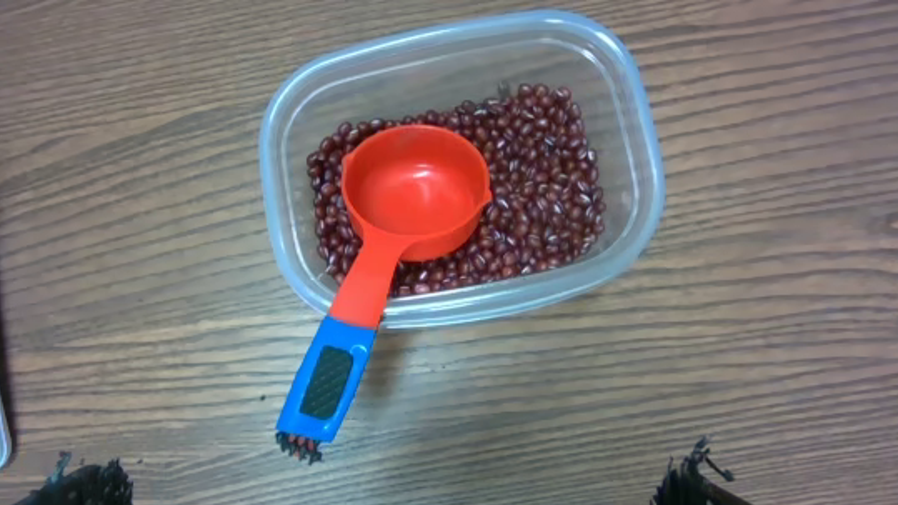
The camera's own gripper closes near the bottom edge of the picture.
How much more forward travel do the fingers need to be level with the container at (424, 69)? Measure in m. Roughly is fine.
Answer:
0.18 meters
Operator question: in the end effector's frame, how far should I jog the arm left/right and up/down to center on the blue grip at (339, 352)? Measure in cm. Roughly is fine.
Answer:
2 centimeters to the left / 3 centimeters down
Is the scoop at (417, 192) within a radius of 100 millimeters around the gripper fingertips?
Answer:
no
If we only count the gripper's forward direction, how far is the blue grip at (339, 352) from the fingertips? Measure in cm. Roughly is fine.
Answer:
10 centimeters
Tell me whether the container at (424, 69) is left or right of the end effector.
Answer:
right
